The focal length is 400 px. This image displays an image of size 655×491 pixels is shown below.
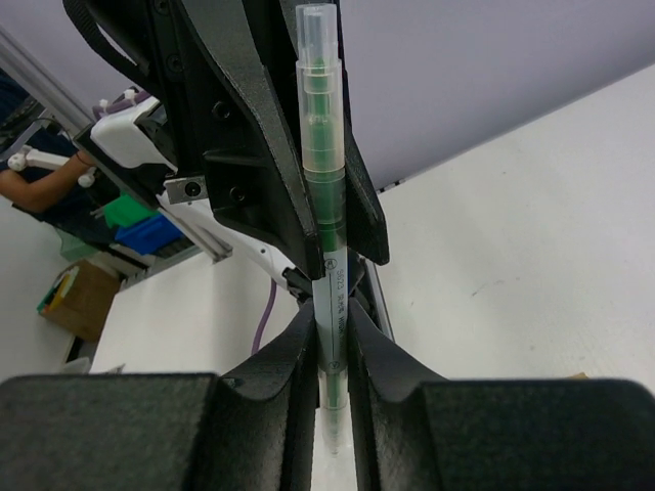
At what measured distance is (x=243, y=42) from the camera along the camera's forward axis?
0.11m

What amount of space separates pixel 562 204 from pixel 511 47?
261 millimetres

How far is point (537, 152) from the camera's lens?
0.60 meters

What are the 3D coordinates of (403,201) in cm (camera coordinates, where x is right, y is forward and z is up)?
(11.3, 66.8, 8.4)

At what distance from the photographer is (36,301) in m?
2.13

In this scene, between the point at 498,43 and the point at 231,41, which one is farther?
the point at 498,43

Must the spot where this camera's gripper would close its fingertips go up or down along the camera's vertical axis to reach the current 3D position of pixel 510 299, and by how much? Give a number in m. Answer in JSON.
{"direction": "down", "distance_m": 0.039}

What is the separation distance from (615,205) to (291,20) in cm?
51.6

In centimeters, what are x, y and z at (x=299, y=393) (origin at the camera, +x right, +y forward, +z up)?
(-0.7, 7.9, -2.8)

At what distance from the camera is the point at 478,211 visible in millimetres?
583

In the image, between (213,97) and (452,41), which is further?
(452,41)

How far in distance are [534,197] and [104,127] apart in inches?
20.78

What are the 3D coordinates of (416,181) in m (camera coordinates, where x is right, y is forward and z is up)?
(0.136, 0.683, 0.119)

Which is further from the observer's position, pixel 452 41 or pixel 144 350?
pixel 144 350

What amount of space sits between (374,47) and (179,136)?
0.51 metres

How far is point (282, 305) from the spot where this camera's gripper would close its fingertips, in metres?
0.50

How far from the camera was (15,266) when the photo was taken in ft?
6.83

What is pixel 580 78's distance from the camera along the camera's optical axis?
651 millimetres

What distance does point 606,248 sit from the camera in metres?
0.46

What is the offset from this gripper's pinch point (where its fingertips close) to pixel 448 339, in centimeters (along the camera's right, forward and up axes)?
(13.8, 33.6, -8.8)

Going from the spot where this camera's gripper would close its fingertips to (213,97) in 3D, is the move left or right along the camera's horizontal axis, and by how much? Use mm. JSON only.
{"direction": "left", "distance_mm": 40}

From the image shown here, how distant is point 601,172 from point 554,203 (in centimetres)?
7.3

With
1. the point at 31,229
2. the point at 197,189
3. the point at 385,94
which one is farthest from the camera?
the point at 31,229

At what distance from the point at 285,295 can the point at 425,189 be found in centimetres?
28.7

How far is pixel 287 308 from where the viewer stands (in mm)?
632

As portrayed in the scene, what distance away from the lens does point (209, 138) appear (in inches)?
5.59

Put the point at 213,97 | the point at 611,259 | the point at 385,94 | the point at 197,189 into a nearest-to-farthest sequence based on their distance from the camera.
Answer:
the point at 213,97 < the point at 197,189 < the point at 611,259 < the point at 385,94
